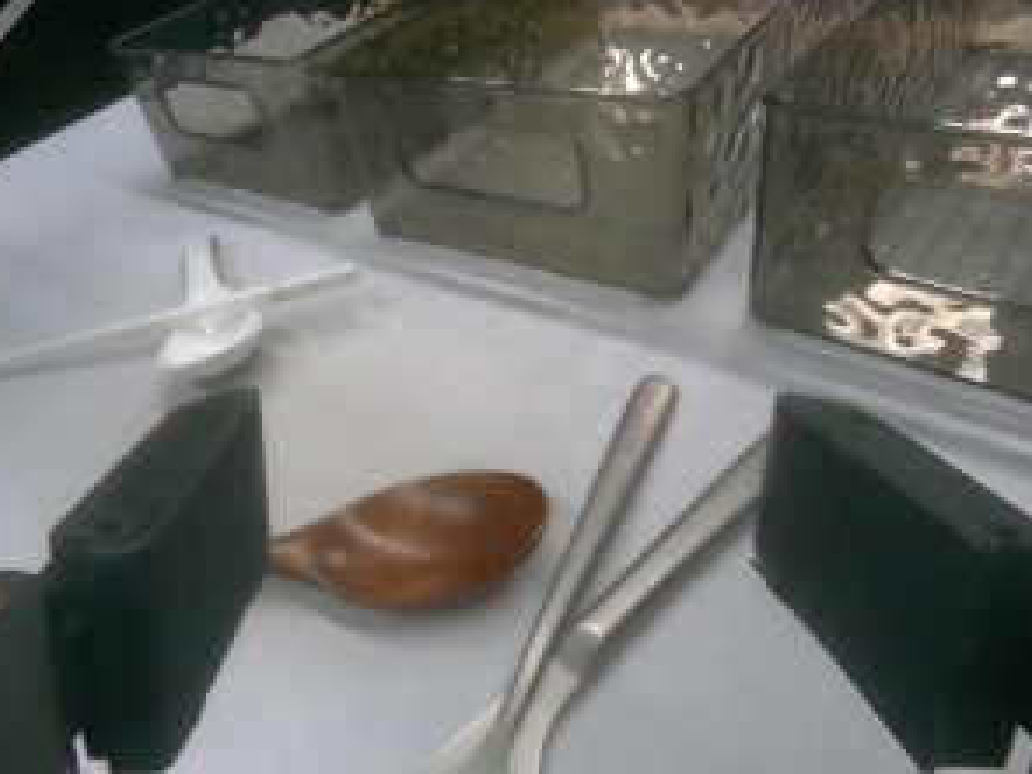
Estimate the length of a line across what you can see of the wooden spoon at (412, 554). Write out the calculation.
Real size ≈ 3.3 cm
Endpoints: (399, 486), (423, 607)
Size in pixels = sqrt((423 - 399)^2 + (607 - 486)^2) = 123 px
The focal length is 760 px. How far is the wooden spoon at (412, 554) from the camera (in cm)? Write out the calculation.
Depth = focal length * real size / size in pixels = 760 * 3.3 / 123 = 20.4 cm
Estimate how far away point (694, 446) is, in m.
0.225
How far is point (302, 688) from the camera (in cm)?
19.0
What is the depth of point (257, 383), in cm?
28.7
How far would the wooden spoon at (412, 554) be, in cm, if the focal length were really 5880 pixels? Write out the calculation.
Depth = focal length * real size / size in pixels = 5880 * 3.3 / 123 = 157.8 cm
